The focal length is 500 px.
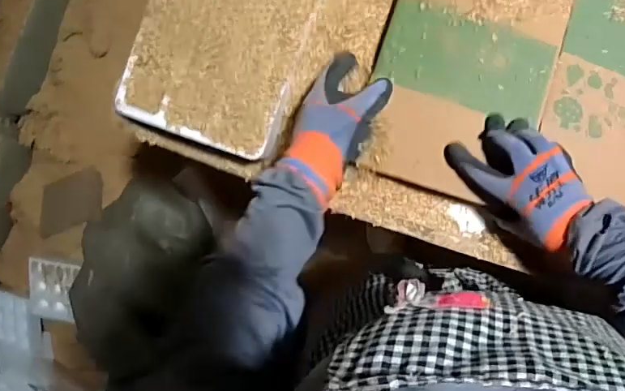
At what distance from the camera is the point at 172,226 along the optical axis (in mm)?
1189

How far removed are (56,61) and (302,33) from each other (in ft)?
3.730

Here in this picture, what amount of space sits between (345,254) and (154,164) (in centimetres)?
57.5

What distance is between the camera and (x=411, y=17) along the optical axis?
1.573 feet

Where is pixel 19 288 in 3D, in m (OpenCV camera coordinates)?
(-0.912, 0.294, 1.323)

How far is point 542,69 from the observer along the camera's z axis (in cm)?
46.5

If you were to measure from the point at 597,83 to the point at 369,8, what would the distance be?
0.262 meters

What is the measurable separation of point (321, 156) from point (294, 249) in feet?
0.248

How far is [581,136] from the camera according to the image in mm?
465

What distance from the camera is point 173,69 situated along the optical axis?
1.618 ft

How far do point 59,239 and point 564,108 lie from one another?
4.444ft

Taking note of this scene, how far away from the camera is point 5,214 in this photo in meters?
1.331

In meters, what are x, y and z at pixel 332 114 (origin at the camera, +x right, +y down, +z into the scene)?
(0.016, -0.066, 0.403)

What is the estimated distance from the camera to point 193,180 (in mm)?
1260

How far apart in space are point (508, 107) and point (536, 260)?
0.562 feet

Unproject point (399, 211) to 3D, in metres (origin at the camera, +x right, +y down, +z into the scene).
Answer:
(0.092, 0.017, 0.525)

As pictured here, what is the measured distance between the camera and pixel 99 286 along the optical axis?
122.1 centimetres

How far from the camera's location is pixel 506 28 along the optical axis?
0.468m
